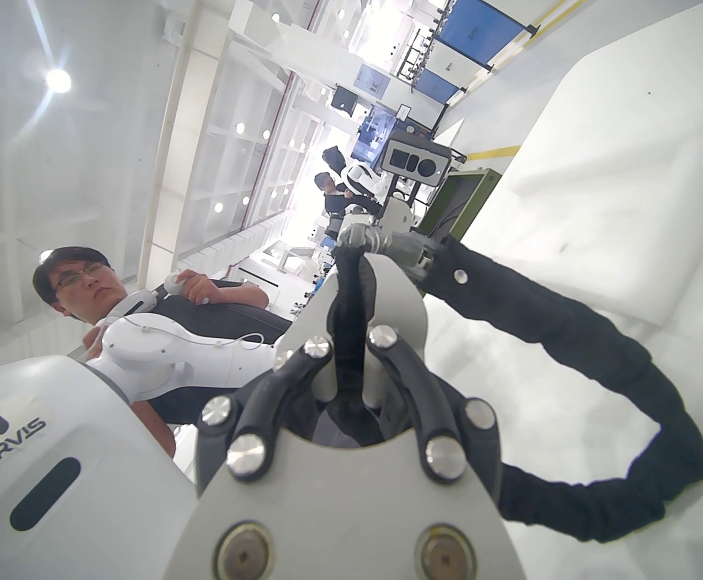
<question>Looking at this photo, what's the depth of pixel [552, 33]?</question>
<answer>Roughly 2.50 m.</answer>
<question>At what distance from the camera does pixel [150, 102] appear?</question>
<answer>Roughly 3.26 m.</answer>
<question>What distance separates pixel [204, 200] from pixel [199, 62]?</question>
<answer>Roughly 2.10 m.</answer>
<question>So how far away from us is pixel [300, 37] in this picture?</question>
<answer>Roughly 3.96 m.</answer>
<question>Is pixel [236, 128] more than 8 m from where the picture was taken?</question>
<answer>Nope.</answer>
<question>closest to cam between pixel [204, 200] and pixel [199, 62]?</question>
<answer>Pixel [199, 62].</answer>
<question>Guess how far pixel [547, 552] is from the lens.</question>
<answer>Roughly 0.18 m.</answer>
